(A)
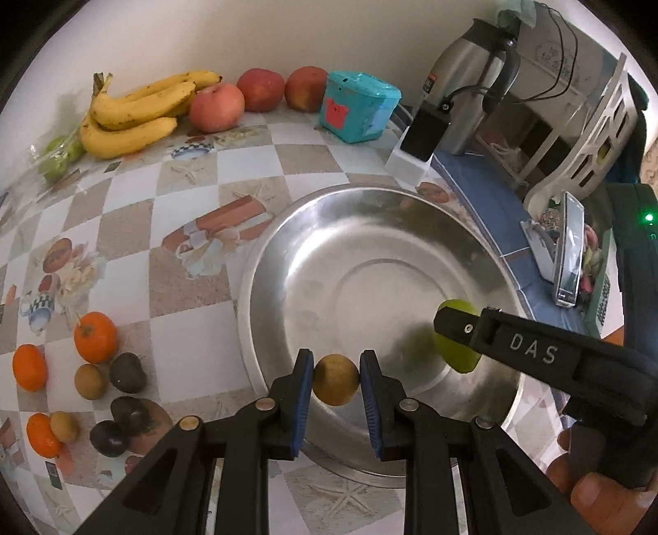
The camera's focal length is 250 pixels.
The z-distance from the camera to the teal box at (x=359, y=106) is 23.8 centimetres.
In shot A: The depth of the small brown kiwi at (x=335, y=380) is 10.9 centimetres.
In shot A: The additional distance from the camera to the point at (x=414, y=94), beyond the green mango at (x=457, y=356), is 24.4 centimetres.
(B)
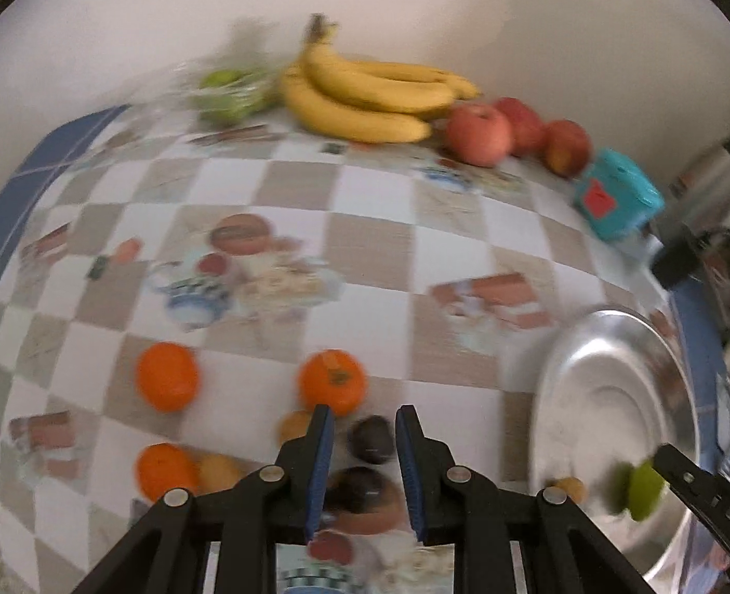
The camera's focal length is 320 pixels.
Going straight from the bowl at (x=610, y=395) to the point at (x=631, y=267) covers 18.6 centimetres.
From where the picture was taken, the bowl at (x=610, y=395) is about 19.8 centimetres away.
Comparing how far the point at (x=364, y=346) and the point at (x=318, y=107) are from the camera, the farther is the point at (x=318, y=107).
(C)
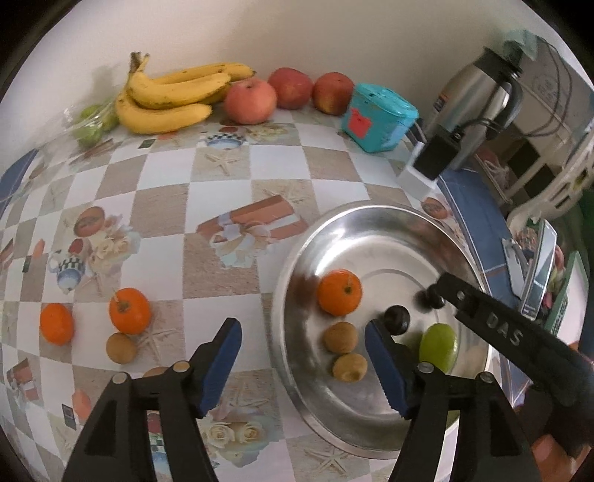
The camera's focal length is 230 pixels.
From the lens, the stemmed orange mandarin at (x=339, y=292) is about 16.6 centimetres away.
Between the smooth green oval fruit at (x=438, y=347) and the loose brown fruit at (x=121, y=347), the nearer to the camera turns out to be the loose brown fruit.
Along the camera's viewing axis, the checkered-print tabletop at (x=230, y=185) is 21.8 centimetres out.
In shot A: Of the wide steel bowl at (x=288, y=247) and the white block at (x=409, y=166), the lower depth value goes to the wide steel bowl.
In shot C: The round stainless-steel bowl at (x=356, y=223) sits 20.4 centimetres from the camera.
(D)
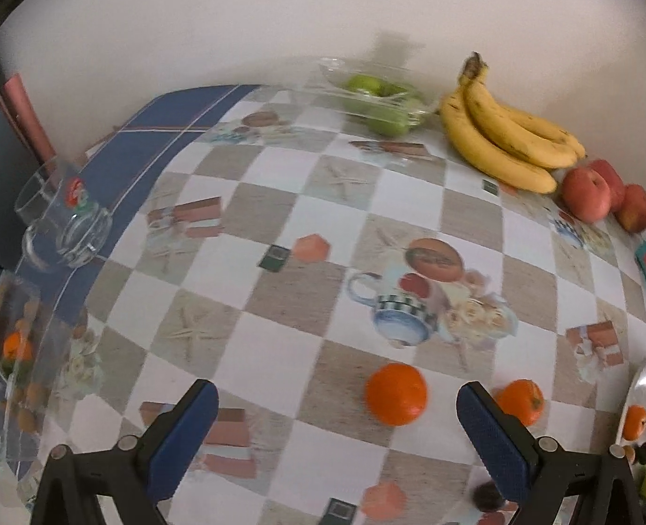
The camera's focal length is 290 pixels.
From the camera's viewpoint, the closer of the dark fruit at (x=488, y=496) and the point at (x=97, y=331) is the dark fruit at (x=488, y=496).
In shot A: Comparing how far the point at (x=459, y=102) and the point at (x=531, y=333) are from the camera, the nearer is the point at (x=531, y=333).
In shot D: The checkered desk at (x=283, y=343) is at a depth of 19.9 centimetres.
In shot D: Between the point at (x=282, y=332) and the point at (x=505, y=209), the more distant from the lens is the point at (x=505, y=209).
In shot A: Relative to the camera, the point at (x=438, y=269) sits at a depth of 22.2 centimetres.
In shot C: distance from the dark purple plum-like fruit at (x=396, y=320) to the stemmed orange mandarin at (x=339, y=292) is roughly 5.8 centimetres
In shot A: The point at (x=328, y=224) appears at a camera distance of 19.9 centimetres.
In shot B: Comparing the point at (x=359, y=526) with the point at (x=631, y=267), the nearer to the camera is the point at (x=359, y=526).
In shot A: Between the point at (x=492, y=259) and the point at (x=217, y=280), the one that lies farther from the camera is the point at (x=492, y=259).
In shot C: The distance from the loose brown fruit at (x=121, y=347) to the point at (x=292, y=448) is 15.2 centimetres.
